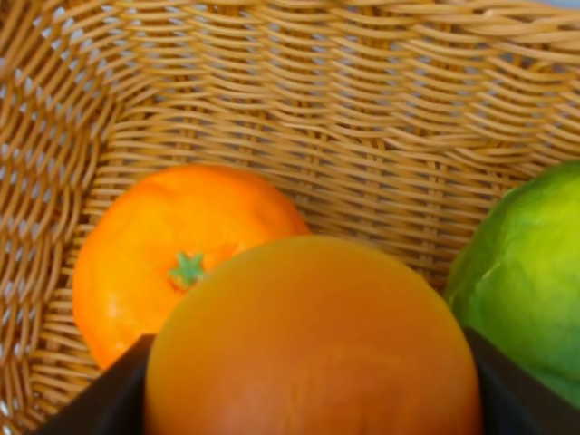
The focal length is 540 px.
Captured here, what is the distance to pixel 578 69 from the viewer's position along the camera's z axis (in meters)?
0.179

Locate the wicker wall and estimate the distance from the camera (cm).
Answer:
(317, 109), 22.3 cm

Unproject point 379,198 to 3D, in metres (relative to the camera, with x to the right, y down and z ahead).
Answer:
(0.038, -0.009, 0.225)

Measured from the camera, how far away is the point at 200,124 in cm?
23.4

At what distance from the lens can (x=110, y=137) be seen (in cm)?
23.1

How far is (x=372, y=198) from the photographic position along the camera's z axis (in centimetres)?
22.6

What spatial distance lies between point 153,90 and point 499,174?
147 mm

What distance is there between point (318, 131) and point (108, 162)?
3.54 inches

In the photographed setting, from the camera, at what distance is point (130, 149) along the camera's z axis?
232 millimetres

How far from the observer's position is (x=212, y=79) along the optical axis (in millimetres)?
222

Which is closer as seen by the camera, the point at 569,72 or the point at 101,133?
the point at 569,72

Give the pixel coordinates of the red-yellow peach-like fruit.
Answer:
(313, 344)

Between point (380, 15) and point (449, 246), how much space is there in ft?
0.310

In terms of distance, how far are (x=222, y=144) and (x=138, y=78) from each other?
0.043 m

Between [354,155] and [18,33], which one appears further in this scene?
[354,155]

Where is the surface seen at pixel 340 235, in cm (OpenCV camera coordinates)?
(2.2, 0.6, 22.5)

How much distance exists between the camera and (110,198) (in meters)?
0.228

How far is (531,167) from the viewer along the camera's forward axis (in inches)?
8.52
